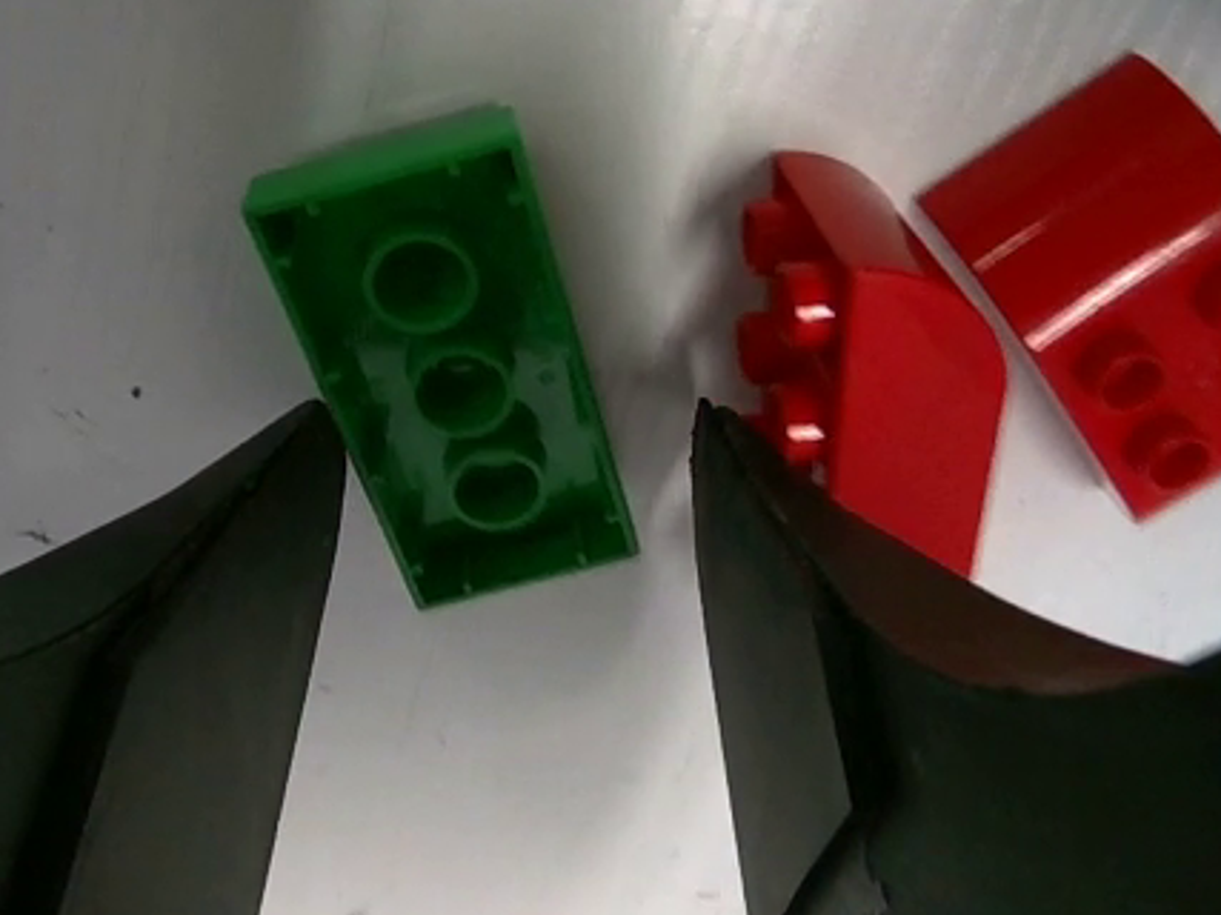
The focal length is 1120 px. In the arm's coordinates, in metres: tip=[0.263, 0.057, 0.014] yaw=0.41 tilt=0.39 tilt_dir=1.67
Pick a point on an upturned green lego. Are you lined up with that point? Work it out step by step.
Upturned green lego: at (447, 355)
Spot straight below the gripper: (514, 424)
Gap right in the image ≈ -0.009 m
Gap up in the image ≈ 0.018 m
Image right, in the arm's axes = (cos(yaw), sin(yaw)) = (cos(0.41), sin(0.41)) = (0.917, 0.399)
Image up, in the arm's axes = (-sin(yaw), cos(yaw)) = (-0.399, 0.917)
Move = gap right × image right + gap up × image up = -0.009 × (0.917, 0.399) + 0.018 × (-0.399, 0.917) = (-0.015, 0.013) m
New position = tip + move = (0.263, 0.057) + (-0.015, 0.013) = (0.248, 0.070) m
Distance to move = √((-0.015)² + 0.013²) = 0.01985 m
Lined up (within 0.02 m)? 0.01985 < 0.02, so yes
